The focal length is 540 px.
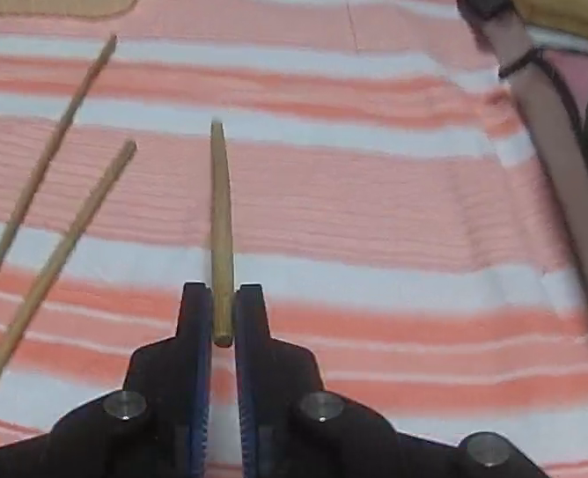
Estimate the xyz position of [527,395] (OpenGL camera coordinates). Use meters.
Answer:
(0.108, -0.074, -0.226)

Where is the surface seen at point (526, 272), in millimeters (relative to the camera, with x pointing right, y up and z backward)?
(123, -21, -269)

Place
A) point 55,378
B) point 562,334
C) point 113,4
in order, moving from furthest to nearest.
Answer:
point 113,4, point 562,334, point 55,378

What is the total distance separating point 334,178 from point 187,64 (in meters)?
0.145

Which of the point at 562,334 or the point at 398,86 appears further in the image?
the point at 398,86

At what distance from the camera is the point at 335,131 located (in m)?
0.335

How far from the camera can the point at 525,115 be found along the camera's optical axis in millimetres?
342

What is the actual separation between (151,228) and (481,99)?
0.250m

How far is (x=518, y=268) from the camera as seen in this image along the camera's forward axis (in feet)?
0.886

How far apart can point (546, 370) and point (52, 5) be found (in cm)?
44.2

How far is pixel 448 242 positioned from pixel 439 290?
3.3 cm

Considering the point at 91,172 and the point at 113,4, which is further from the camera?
the point at 113,4

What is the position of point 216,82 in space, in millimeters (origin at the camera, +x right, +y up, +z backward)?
(-52, 107, -356)

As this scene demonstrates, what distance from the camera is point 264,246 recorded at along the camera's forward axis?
10.73 inches

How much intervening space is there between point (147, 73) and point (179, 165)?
0.097 m

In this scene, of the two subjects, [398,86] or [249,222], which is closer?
[249,222]

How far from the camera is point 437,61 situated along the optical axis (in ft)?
1.299

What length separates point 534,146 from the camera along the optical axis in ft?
1.087

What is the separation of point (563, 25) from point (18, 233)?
0.382 meters

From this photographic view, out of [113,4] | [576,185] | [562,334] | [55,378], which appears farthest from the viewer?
[113,4]

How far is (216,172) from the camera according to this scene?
301 millimetres

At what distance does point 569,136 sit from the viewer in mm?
273

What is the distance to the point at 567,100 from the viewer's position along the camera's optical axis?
0.283 m
